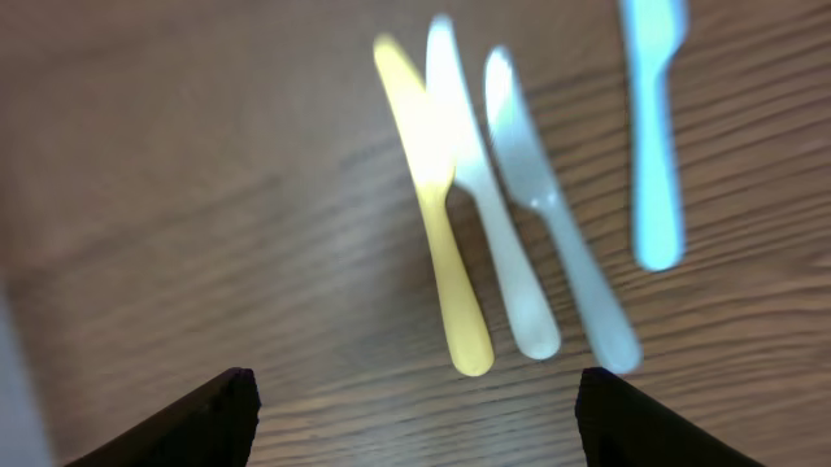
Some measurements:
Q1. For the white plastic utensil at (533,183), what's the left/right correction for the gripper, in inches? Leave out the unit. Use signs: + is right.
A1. 2.4

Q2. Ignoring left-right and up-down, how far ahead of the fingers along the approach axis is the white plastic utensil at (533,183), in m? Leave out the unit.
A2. 0.130

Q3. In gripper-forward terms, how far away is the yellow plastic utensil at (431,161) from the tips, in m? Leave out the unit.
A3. 0.135

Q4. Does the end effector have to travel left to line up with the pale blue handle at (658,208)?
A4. no

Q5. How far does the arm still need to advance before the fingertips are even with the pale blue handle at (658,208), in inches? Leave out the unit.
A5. 4.7

